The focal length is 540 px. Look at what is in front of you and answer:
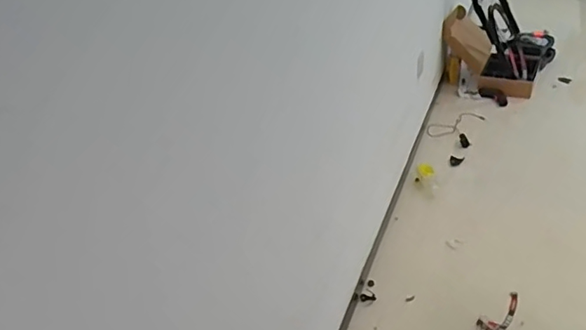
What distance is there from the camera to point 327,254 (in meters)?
1.30

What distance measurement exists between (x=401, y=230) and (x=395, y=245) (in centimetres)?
7.8

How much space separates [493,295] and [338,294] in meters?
0.45

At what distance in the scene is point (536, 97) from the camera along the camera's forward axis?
7.945 ft

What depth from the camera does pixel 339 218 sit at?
145.6cm

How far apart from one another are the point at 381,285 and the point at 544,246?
1.695 ft

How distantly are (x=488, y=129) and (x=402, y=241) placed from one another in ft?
2.72

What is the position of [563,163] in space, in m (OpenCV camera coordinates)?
(0.979, -0.007, 1.878)

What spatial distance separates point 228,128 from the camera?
1008 millimetres

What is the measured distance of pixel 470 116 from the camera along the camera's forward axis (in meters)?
2.33

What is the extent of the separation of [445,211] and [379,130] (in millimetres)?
360

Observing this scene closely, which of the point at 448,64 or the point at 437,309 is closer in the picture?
the point at 437,309

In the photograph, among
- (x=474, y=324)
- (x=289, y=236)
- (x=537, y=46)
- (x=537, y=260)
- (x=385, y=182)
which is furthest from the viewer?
(x=537, y=46)

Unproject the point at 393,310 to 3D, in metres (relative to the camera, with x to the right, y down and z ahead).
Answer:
(0.270, 0.390, 1.420)

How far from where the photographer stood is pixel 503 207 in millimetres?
1787

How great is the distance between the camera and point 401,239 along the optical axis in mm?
1680

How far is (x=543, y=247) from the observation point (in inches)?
61.40

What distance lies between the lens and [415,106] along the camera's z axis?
2014 millimetres

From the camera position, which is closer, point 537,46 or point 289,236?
point 289,236

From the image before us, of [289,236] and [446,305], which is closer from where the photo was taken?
[289,236]

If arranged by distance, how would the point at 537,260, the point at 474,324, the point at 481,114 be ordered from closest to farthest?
the point at 474,324
the point at 537,260
the point at 481,114

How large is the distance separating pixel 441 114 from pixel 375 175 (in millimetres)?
869

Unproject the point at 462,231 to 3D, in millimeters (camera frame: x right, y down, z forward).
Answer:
(553, 215, 1711)
